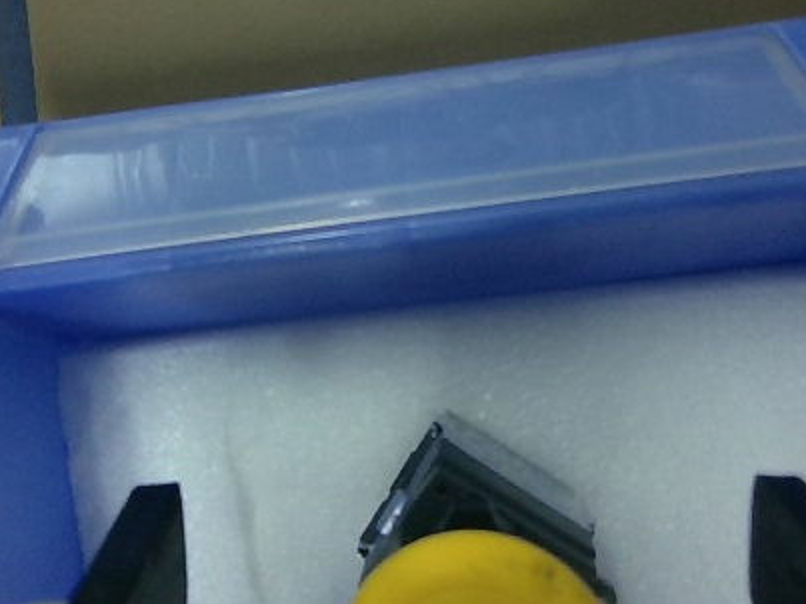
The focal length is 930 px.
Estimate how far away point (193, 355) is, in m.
0.204
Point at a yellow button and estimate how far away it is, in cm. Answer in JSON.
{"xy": [473, 587], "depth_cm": 11.9}
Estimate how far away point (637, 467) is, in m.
0.197
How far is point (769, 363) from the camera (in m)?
0.195
